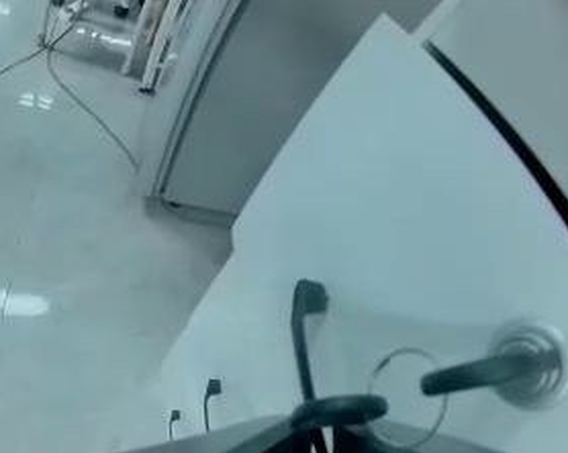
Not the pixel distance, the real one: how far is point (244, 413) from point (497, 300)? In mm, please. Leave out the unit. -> 201
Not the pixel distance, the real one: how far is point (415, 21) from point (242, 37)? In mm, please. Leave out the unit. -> 316
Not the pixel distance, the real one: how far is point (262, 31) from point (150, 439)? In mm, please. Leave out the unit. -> 756
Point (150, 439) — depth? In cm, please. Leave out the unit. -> 48.0
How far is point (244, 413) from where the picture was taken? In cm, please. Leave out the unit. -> 20.8
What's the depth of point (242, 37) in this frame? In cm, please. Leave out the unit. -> 50.1
